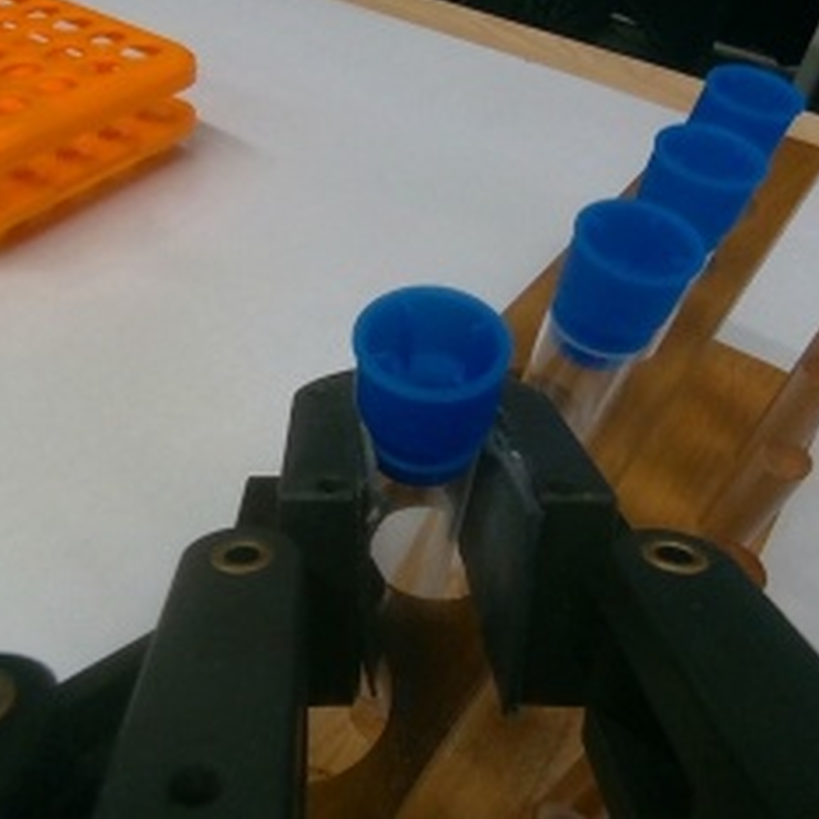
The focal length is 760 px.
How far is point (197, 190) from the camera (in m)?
0.332
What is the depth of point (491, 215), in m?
0.324
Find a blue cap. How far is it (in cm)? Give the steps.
Location: (435, 348)
Opposite edges: (432, 288), (432, 484)
Size in the image = 484 - 288 = 196 px
True size ≈ 2.2 cm
Depth = focal length × true size / size in the image = 760 × 2.2 / 196 = 8.5 cm
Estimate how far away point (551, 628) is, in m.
0.077
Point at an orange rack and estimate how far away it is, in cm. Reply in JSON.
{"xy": [68, 82], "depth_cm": 30.1}
